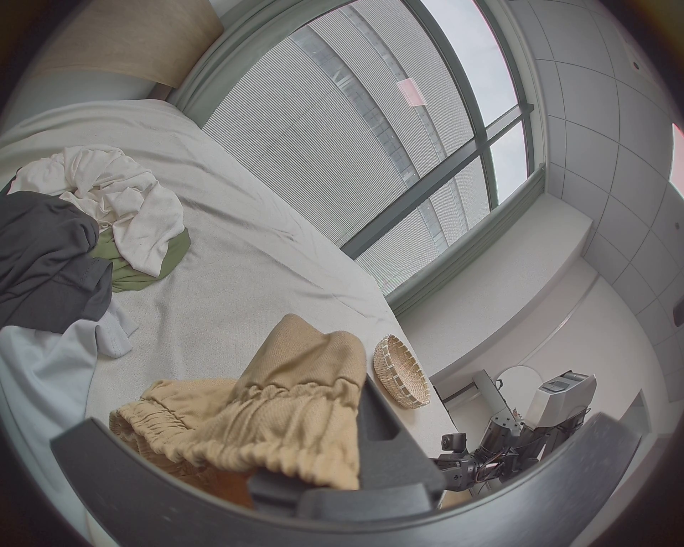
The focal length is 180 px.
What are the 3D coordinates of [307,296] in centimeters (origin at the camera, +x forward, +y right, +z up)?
(52.3, -9.6, -6.7)

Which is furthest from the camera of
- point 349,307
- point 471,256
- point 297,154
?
point 471,256

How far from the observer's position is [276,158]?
0.966 meters

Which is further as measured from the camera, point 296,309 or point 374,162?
point 374,162

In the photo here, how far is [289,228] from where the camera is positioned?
2.529 ft

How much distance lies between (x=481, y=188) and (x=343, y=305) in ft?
6.034

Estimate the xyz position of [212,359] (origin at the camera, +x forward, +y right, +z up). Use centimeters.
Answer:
(20.8, -17.7, -11.9)

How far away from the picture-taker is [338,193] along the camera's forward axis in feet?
4.055

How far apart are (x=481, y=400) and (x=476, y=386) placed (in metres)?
0.275

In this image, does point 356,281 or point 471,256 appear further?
point 471,256

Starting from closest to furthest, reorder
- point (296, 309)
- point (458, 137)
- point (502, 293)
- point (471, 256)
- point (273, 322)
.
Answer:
point (273, 322), point (296, 309), point (458, 137), point (502, 293), point (471, 256)

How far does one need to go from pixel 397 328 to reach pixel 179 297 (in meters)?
1.161

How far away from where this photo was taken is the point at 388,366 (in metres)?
0.477

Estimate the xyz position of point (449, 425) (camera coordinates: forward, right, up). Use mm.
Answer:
(681, 554, -777)

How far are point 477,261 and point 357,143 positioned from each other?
1.771 meters

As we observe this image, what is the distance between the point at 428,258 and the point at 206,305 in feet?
6.199

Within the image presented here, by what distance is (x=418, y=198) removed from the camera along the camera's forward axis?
1.305 metres

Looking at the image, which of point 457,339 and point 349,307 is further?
point 457,339

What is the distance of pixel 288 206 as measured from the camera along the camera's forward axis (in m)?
1.029

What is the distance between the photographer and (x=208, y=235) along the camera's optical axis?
1.128 feet

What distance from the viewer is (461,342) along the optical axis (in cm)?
156.1

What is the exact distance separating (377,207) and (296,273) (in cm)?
108.2

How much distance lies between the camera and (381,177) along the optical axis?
4.085ft
